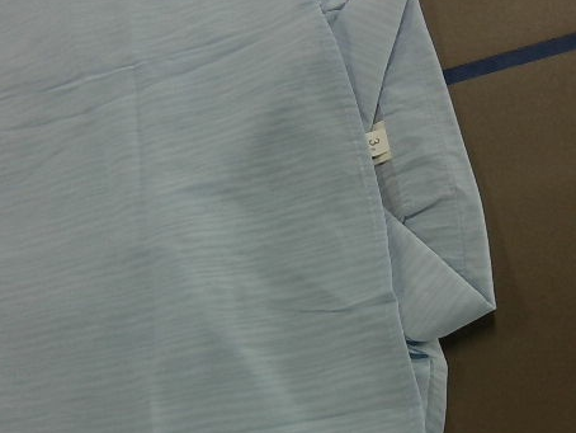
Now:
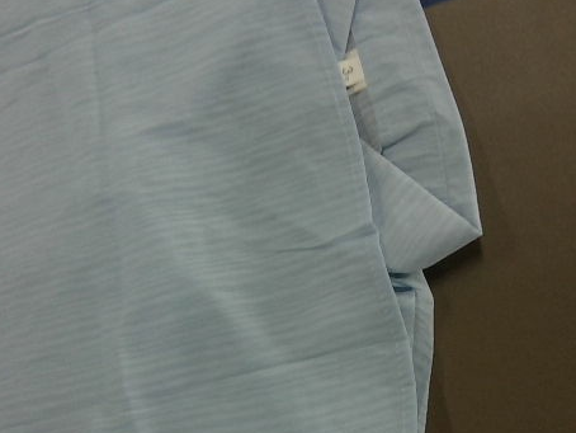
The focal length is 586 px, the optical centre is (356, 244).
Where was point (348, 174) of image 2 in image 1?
[371, 242]
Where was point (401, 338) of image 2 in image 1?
[415, 404]
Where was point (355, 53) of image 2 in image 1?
[382, 125]
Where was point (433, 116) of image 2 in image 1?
[453, 190]
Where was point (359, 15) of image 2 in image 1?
[387, 89]
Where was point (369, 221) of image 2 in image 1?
[390, 290]
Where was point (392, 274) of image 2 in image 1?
[409, 342]
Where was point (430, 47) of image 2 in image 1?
[453, 125]
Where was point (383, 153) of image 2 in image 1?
[405, 222]
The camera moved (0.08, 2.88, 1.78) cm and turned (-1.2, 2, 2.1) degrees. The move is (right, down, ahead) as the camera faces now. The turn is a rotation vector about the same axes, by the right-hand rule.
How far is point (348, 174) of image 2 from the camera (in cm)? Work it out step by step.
In image 1: (371, 242)
Lens distortion: small
Without the rotation = (371, 242) rotated by (1.2, -2, -2.1) degrees = (350, 230)
Disparity in y = 230 − 174 = 56 px
Pixels from centre = 230 − 244 = -14 px
Depth = (focal length × move down − pixels from centre × move ahead) / disparity = (586 × 2.88 − (-14) × 1.78) / 56 = (1687.68 − (-24.92)) / 56 = 1712.6 / 56 = 30.6 cm
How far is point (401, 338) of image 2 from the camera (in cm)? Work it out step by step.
In image 1: (415, 404)
Lens distortion: small
Without the rotation = (415, 404) rotated by (1.2, -2, -2.1) degrees = (400, 389)
Disparity in y = 389 − 338 = 51 px
Pixels from centre = 389 − 244 = 145 px
Depth = (focal length × move down − pixels from centre × move ahead) / disparity = (586 × 2.88 − 145 × 1.78) / 51 = (1687.68 − 258.1) / 51 = 1429.58 / 51 = 28.0 cm
